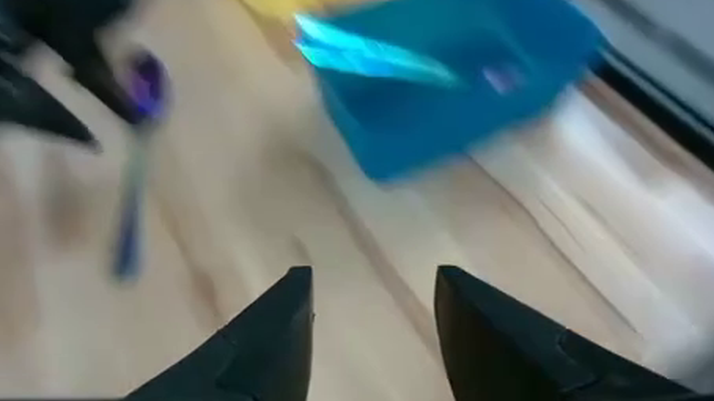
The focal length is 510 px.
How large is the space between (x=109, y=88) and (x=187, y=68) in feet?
0.402

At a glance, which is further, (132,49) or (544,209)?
(132,49)

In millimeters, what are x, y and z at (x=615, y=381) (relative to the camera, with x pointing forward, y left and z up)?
(64, -32, -22)

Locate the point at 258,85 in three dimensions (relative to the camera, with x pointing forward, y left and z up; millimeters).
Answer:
(439, 85, 99)

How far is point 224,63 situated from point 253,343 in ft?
1.403

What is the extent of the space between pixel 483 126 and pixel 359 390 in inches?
7.80

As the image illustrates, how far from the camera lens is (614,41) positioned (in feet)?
1.368

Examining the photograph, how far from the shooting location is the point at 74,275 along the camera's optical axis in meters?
0.347

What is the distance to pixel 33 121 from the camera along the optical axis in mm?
345

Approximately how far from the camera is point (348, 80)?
432mm

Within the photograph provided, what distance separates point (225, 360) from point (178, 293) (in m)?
0.292

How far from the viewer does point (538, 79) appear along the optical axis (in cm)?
34.6

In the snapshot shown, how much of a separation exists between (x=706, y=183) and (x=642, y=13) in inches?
64.89

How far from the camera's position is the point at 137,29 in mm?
498

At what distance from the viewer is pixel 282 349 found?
69mm

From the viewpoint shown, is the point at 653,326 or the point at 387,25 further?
the point at 387,25

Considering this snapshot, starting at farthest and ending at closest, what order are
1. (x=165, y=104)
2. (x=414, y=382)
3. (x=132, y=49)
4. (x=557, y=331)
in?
(x=132, y=49)
(x=165, y=104)
(x=414, y=382)
(x=557, y=331)

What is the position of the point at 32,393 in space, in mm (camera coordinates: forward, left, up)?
(303, 200, -119)

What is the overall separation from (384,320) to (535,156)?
0.545 feet

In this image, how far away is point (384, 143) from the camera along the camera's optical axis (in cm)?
33.4

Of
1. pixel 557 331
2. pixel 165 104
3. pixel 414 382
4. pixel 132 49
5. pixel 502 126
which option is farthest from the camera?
pixel 132 49

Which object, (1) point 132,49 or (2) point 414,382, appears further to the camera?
(1) point 132,49

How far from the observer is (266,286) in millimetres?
335
